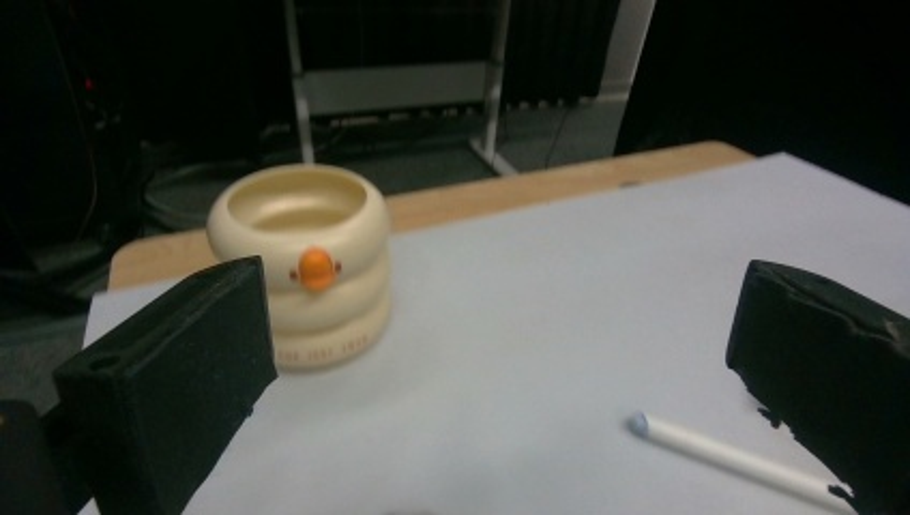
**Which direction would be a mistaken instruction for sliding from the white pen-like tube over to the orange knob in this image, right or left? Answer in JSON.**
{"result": "right"}

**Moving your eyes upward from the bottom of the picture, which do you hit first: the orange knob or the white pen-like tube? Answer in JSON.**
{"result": "the white pen-like tube"}

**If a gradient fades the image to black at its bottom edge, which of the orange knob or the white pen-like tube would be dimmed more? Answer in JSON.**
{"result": "the white pen-like tube"}

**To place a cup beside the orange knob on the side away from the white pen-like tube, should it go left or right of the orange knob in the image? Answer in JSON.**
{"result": "left"}

